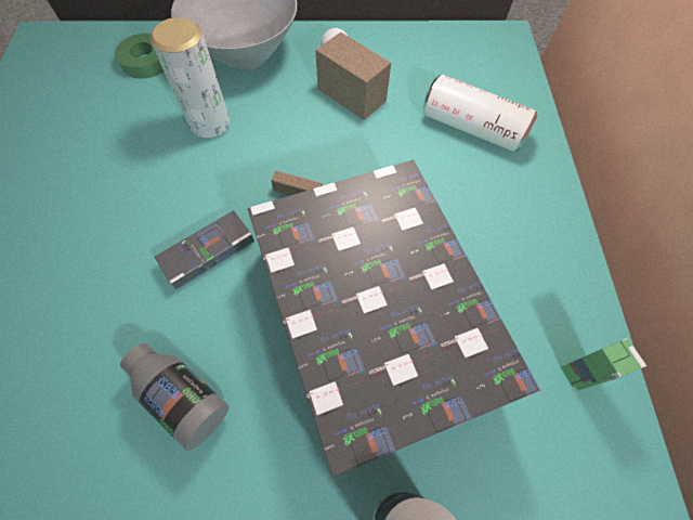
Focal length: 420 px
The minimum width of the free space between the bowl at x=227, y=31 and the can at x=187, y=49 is 3 centimetres.
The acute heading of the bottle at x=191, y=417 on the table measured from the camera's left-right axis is 39 deg.
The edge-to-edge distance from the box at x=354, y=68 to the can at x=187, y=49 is 13 centimetres.
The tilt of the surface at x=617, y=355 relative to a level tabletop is 0 deg.
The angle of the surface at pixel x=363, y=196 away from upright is 90 deg.
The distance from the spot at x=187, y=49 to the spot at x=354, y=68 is 19 centimetres.
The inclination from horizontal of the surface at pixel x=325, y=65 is 90 deg.
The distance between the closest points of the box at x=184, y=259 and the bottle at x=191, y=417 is 7 centimetres.
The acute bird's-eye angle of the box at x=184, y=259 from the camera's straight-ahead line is 51 deg.
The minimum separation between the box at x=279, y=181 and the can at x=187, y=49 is 11 centimetres.
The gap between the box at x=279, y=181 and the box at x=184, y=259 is 6 centimetres.
